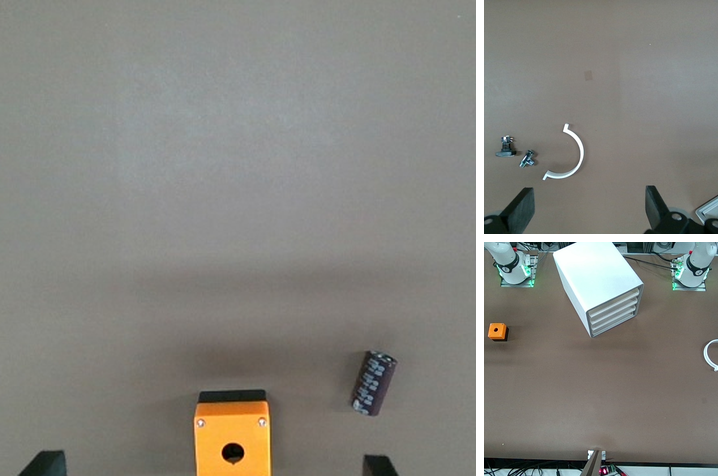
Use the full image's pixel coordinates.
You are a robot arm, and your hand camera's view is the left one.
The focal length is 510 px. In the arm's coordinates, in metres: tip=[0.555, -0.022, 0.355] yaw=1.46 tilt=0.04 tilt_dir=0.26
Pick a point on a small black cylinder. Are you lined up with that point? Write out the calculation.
Small black cylinder: at (373, 382)
Spot straight below the gripper: (233, 289)
Gap right in the picture ≈ 0.141 m
Gap up in the picture ≈ -0.094 m
Picture right, in the arm's axes = (cos(yaw), sin(yaw)) = (cos(1.46), sin(1.46)) = (0.111, 0.994)
Picture up, in the arm's axes = (-sin(yaw), cos(yaw)) = (-0.994, 0.111)
Move = gap right × picture right + gap up × picture up = 0.141 × (0.111, 0.994) + (-0.094) × (-0.994, 0.111) = (0.109, 0.130) m
New position = tip + move = (0.555, -0.022) + (0.109, 0.130) = (0.664, 0.108) m
Length of the move = √(0.109² + 0.130²) = 0.170 m
Lined up (within 0.02 m)? 0.170 ≥ 0.02, so no
